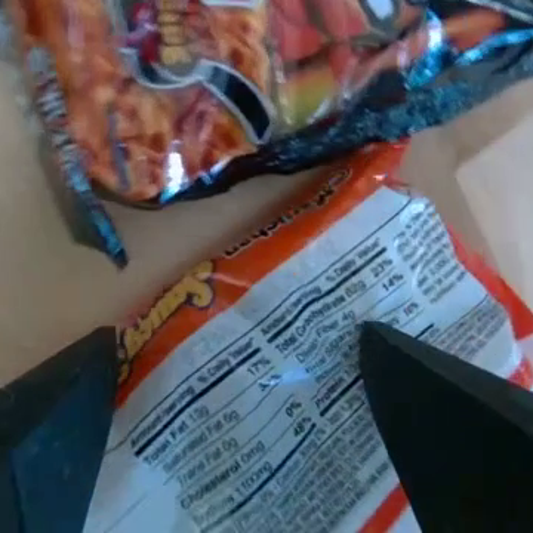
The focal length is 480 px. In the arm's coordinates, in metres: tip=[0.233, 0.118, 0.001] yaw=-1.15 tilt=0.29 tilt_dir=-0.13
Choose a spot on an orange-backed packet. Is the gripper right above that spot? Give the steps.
Orange-backed packet: at (347, 400)
Where the gripper would land: (242, 347)
Offset right in the picture ≈ 0.021 m
Offset up in the picture ≈ -0.010 m
Picture right, in the arm's axes = (cos(yaw), sin(yaw)) = (cos(-1.15), sin(-1.15)) = (0.408, -0.913)
Picture up, in the arm's axes = (-sin(yaw), cos(yaw)) = (0.913, 0.408)
Move = offset right × picture right + offset up × picture up = 0.021 × (0.408, -0.913) + (-0.010) × (0.913, 0.408) = (-0.001, -0.023) m
Target = tip + move = (0.233, 0.118) + (-0.001, -0.023) = (0.232, 0.095) m
Distance to move = √((-0.001)² + (-0.023)²) = 0.023 m
Lined up (within 0.02 m)? 0.023 ≥ 0.02, so no
